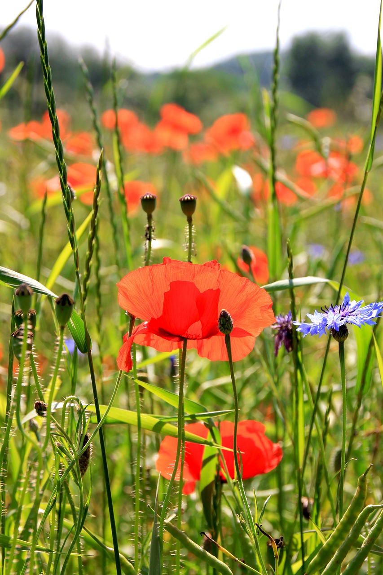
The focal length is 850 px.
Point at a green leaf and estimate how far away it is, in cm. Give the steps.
Pixel: (147, 424)
Endpoints: (88, 406), (225, 448)
Apparent size = √((225 − 88)² + (448 − 406)²) = 143 px
Actual size ≈ 8.1 cm
Distance = focal length × actual size / apparent size = 850 × 8.1 / 143 = 48.1 cm
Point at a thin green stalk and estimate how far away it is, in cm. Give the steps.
Pixel: (72, 245)
Endpoints: (36, 0), (121, 571)
Apparent size = √((121 − 36)² + (571 − 0)²) = 577 px
Actual size ≈ 28.7 cm
Distance = focal length × actual size / apparent size = 850 × 28.7 / 577 = 42.3 cm
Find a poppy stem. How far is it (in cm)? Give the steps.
Pixel: (178, 439)
Endpoints: (161, 551), (187, 339)
Apparent size = √((187 − 161)² + (551 − 339)²) = 214 px
Actual size ≈ 10.8 cm
Distance = focal length × actual size / apparent size = 850 × 10.8 / 214 = 42.9 cm
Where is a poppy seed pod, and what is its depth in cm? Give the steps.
Pixel: (24, 297)
Endpoints: (23, 283), (25, 315)
Apparent size = √((25 − 23)² + (315 − 283)²) = 32 px
Actual size ≈ 1.4 cm
Distance = focal length × actual size / apparent size = 850 × 1.4 / 32 = 37.2 cm
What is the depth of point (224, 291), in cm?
44.7
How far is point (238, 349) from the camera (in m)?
0.487
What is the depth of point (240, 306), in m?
0.450
